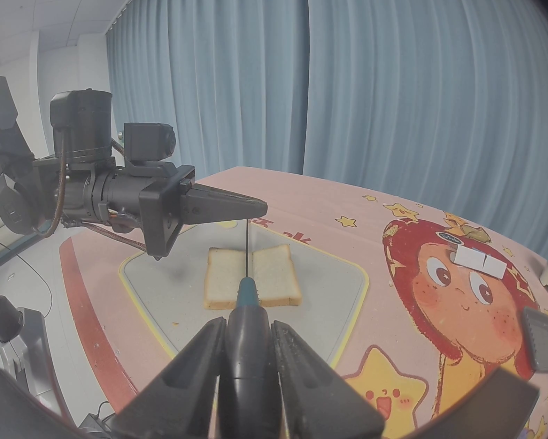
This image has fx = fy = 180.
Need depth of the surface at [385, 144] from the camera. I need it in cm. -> 79.2 cm.
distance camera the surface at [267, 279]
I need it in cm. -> 17.5 cm.
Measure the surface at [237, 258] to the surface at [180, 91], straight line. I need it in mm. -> 1699 mm.
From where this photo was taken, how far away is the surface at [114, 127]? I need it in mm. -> 2062 mm.
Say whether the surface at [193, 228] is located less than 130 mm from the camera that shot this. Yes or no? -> No.
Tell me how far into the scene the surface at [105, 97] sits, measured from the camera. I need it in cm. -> 9.3 cm.
